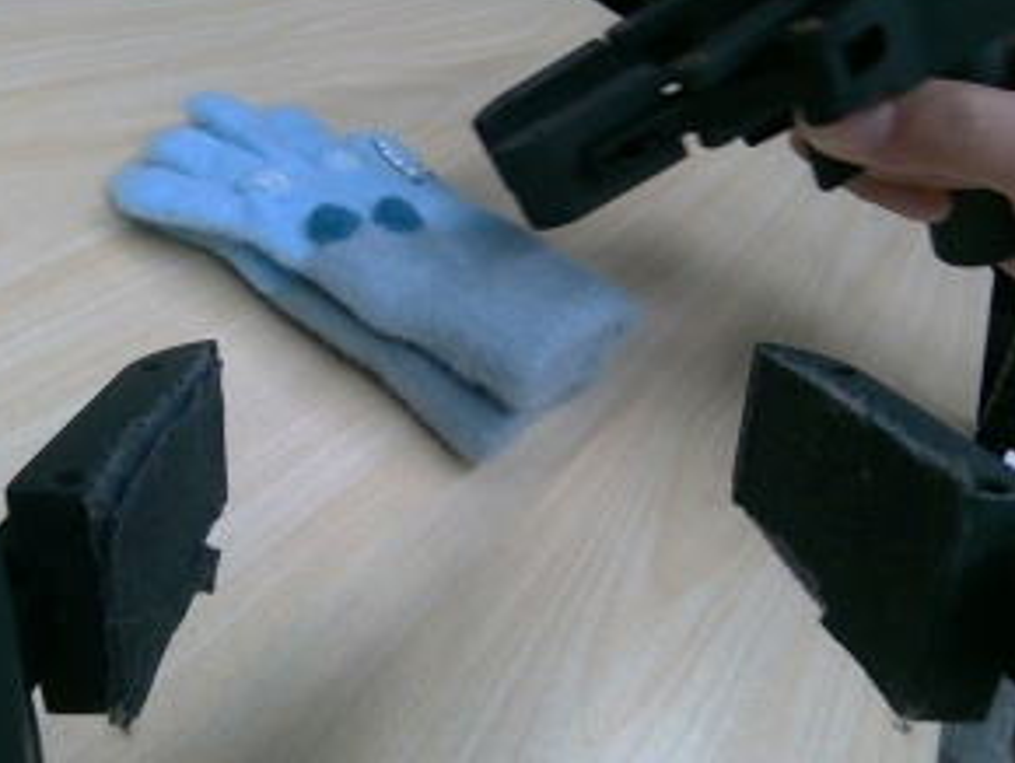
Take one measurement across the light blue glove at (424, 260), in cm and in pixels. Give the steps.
True size: about 12.9 cm
Edge pixels: (173, 132), (606, 353)
Apparent size = sqrt((606 - 173)^2 + (353 - 132)^2) = 486 px
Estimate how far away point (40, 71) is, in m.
0.226
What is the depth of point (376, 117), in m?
0.278
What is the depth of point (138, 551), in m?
0.072
